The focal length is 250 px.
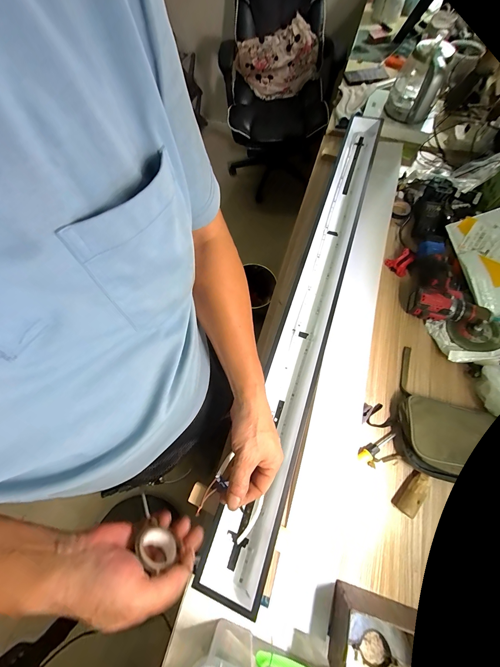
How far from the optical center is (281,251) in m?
1.51

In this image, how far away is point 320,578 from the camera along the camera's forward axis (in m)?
0.45

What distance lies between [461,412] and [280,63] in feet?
5.60

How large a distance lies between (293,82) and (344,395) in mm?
1643

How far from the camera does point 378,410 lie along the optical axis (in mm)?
522

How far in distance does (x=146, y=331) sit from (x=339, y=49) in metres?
1.72

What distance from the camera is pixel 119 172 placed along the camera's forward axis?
0.14 meters

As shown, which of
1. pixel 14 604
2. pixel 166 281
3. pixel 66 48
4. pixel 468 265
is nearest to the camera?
pixel 66 48

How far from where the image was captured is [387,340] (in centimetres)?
56.1

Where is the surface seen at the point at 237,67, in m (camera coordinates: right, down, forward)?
(-0.069, -1.410, 1.211)

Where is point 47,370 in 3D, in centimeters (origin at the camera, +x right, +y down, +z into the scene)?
(-13.0, 2.2, 16.2)

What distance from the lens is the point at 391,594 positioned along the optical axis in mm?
437

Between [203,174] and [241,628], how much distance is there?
2.247 feet

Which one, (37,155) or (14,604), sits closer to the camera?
(37,155)

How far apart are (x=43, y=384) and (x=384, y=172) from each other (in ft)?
2.93

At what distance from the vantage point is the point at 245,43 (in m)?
1.15

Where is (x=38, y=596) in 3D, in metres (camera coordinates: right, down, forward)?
(-0.184, 0.226, 0.235)

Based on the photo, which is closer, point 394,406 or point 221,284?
point 221,284

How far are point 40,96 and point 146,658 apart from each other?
1505 mm

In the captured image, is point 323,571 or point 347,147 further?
point 347,147

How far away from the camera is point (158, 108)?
6.04 inches

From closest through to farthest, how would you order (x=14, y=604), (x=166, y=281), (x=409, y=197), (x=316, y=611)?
(x=166, y=281), (x=14, y=604), (x=316, y=611), (x=409, y=197)

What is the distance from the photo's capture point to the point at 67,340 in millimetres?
165
